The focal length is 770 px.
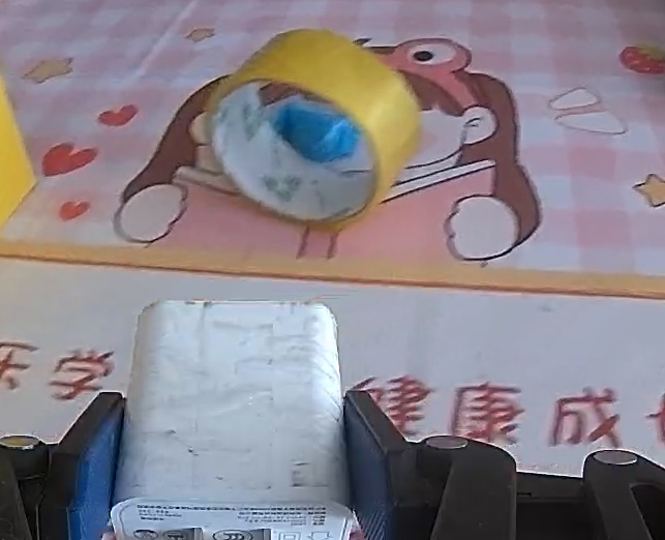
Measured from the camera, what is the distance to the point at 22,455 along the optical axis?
0.304ft

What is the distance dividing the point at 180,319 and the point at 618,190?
0.932 ft

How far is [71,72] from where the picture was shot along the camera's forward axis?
1.645ft

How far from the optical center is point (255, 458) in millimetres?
121

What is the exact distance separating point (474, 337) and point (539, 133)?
151mm

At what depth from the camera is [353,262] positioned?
1.118ft

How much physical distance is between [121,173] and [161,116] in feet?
0.19

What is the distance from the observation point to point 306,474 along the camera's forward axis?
0.395 ft

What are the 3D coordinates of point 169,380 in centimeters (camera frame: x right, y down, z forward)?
(-2.8, 1.9, 13.0)

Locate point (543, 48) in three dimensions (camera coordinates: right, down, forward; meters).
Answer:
(0.140, -0.141, 0.475)

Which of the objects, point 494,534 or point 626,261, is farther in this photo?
point 626,261

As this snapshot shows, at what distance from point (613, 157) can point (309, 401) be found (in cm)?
30.5

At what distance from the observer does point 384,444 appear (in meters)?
0.11

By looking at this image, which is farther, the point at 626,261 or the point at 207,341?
the point at 626,261

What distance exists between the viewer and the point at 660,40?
476 millimetres

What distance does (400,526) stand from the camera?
0.314 ft

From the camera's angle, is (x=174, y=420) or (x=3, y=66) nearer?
(x=174, y=420)
